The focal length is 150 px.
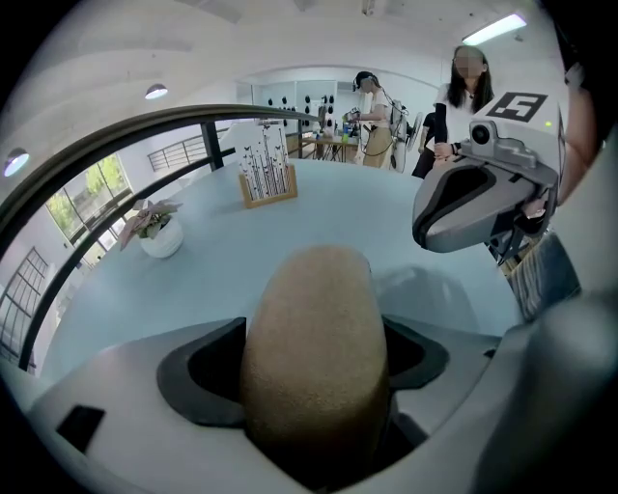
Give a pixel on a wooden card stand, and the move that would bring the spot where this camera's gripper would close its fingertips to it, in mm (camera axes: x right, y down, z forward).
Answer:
(267,178), offset (-83, -177, 133)

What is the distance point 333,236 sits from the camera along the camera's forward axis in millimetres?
188

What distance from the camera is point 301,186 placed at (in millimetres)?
302

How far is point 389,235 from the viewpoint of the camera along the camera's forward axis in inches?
7.85

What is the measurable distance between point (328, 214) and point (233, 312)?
0.184 meters

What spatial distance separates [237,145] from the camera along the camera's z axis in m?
0.206

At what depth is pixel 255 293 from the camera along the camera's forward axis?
12.4 cm

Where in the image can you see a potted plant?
[157, 233]

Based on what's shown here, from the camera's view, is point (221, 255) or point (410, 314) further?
point (221, 255)

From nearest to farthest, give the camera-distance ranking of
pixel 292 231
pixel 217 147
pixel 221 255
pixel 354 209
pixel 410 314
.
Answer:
pixel 410 314 → pixel 221 255 → pixel 292 231 → pixel 354 209 → pixel 217 147

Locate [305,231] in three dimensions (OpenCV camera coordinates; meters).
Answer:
(-0.005, -0.021, 0.192)

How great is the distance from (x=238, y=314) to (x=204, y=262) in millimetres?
80

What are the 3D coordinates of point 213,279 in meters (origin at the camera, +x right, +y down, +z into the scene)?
(-0.097, 0.033, 0.130)

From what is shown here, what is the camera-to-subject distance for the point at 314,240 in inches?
7.07

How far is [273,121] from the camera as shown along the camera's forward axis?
0.668 ft

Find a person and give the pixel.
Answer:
(372, 116)

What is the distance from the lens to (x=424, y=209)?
0.274ft

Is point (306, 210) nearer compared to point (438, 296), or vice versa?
point (438, 296)

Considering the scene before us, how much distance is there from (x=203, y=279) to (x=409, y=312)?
0.687 ft

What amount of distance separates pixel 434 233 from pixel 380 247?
0.356 feet
